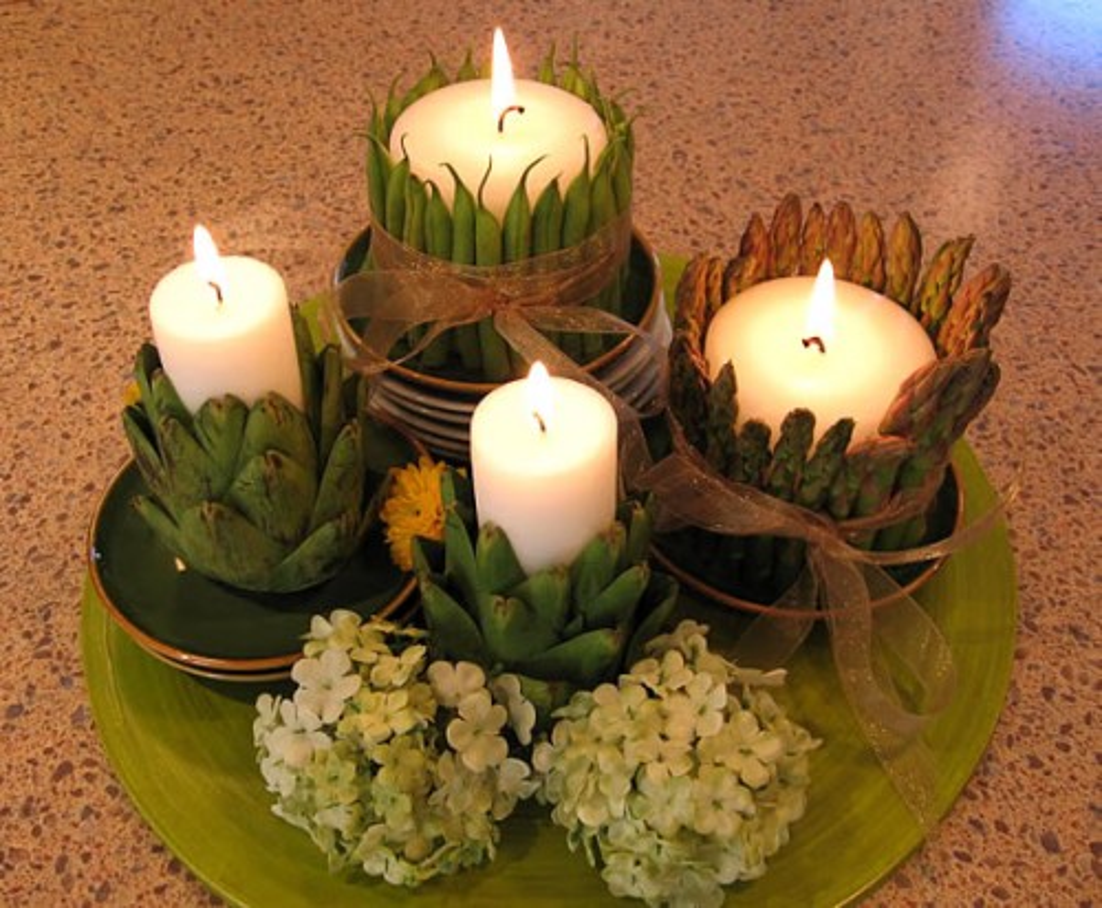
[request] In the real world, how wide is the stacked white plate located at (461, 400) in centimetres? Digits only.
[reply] 13.9
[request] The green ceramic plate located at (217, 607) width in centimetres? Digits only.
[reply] 13.3
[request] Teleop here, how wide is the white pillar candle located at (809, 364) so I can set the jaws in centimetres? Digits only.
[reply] 9.5
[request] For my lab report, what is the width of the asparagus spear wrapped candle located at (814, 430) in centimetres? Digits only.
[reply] 13.1
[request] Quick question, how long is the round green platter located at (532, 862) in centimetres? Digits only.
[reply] 36.2
